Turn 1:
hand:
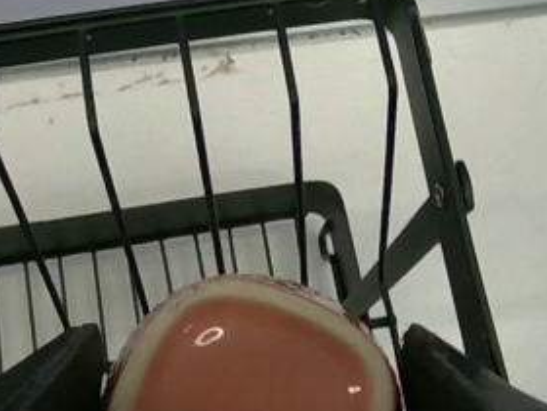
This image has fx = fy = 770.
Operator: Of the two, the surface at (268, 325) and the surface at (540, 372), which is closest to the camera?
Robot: The surface at (268, 325).
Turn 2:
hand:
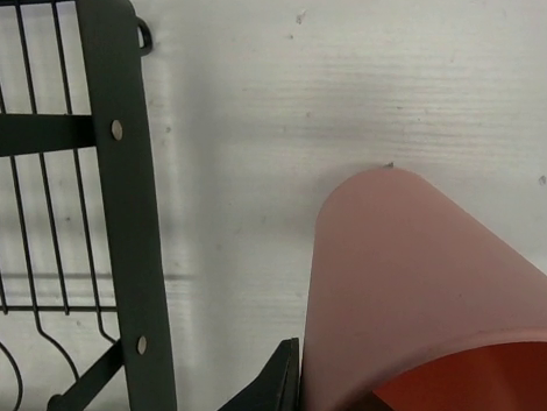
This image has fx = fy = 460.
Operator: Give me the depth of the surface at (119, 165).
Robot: 19.6 centimetres.
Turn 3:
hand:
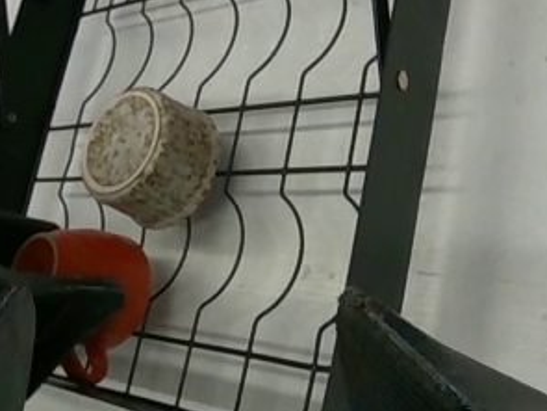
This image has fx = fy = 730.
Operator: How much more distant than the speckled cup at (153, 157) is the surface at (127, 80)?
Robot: 13.9 centimetres.
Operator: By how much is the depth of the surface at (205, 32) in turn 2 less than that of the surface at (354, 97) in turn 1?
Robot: 22.1 centimetres.
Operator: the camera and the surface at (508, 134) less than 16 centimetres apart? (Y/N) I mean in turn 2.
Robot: N.
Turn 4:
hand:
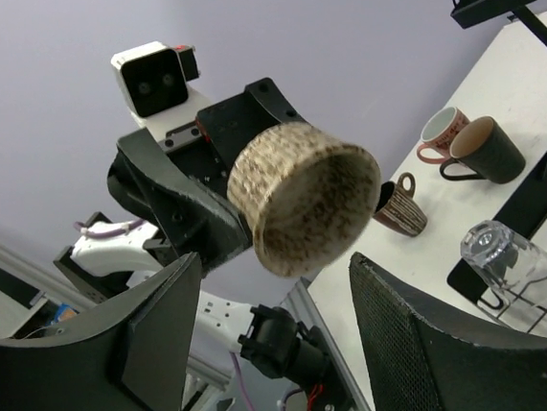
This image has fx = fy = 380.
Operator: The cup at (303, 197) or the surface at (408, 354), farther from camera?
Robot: The cup at (303, 197).
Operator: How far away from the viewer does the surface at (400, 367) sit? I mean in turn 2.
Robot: 7.1 centimetres.
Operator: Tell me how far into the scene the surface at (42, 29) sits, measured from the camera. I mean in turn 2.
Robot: 23.8 centimetres.
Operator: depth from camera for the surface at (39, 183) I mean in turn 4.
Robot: 75.3 centimetres.
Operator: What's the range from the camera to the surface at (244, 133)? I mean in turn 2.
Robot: 24.1 centimetres.
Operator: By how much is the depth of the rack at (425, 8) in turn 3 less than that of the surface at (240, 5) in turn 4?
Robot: 42.3 centimetres.
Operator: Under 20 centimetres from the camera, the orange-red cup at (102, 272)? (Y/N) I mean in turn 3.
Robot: N.
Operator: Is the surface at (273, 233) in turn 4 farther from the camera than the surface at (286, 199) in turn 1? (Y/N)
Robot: N.
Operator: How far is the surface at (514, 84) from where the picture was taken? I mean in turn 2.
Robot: 21.9 centimetres.
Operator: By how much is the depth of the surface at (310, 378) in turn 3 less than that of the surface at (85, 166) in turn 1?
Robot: 8.5 centimetres.
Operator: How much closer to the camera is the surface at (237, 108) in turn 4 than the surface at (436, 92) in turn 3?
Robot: 6.7 centimetres.
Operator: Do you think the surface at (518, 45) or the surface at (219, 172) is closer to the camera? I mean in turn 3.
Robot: The surface at (518, 45).
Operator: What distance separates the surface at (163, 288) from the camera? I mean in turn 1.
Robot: 40.8 centimetres.
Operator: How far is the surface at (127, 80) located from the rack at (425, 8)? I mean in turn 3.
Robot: 24.1 centimetres.
